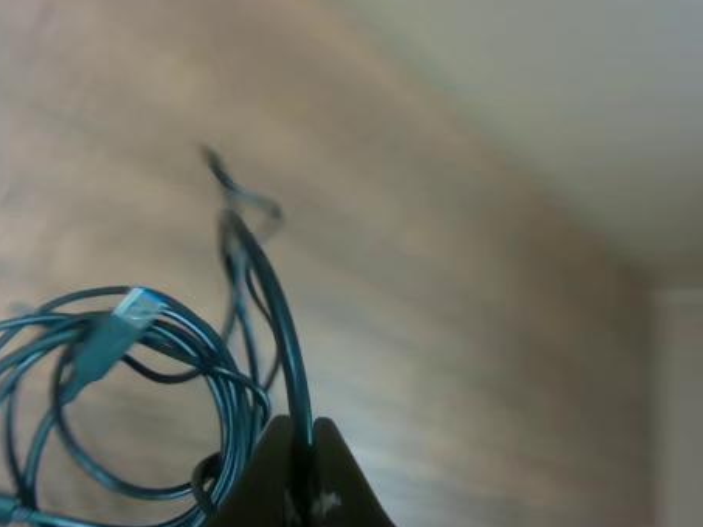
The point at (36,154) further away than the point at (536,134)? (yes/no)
No
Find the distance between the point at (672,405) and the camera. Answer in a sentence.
The depth is 83.1 cm.
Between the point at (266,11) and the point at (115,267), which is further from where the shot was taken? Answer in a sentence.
The point at (266,11) is the more distant one.
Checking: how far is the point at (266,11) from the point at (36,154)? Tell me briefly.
Around 22.9 cm, point to point.
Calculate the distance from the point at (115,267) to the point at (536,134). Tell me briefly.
About 48.3 cm, straight-line.
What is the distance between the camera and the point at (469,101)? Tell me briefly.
Roughly 56.2 cm from the viewpoint.
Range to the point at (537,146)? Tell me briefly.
61.1 cm or so.
